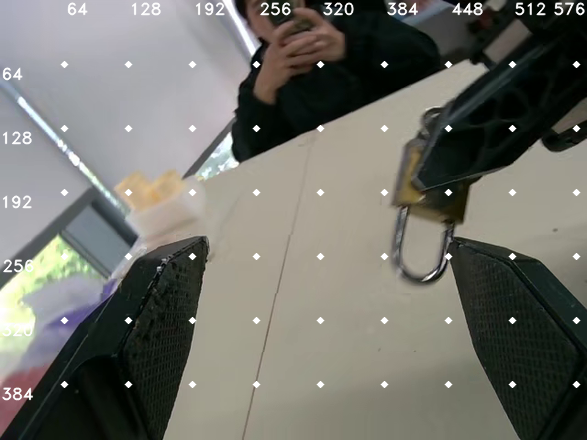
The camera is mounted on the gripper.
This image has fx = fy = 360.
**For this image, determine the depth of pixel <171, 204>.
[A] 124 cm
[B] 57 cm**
[B] 57 cm

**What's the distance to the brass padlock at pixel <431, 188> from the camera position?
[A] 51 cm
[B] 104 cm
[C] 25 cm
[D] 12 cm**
[D] 12 cm

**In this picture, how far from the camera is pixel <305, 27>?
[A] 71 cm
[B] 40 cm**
[A] 71 cm

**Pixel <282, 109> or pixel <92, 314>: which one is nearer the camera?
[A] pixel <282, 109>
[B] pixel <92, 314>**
[B] pixel <92, 314>

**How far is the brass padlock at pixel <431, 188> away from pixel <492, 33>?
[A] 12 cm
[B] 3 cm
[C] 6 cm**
[C] 6 cm

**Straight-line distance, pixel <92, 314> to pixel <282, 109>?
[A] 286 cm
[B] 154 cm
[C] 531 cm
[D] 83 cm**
[D] 83 cm

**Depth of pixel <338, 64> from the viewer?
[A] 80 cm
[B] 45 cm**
[A] 80 cm

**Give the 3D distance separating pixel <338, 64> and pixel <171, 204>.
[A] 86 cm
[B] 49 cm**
[B] 49 cm

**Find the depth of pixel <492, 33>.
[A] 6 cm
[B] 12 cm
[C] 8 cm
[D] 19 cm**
[B] 12 cm

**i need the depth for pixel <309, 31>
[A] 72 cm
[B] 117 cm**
[A] 72 cm

